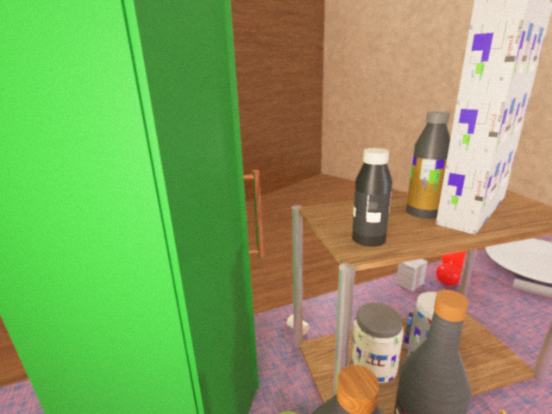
distance from camera to the jar seen at (378, 340) (millimeters)? A rough figure will do. Tell me briefly.
Maybe 546 mm.
distance from camera to the bottle seen at (429, 166) (millimeters)? A rough figure will do. Tell me briefly.
Maybe 476 mm.
distance from camera to the spot at (67, 281) (millimeters)? A rough figure will do. Tell me briefly.
Maybe 329 mm.
distance from camera to the spot at (217, 379) (millimeters)? A rough figure will do. Tell me briefly.
Maybe 401 mm.
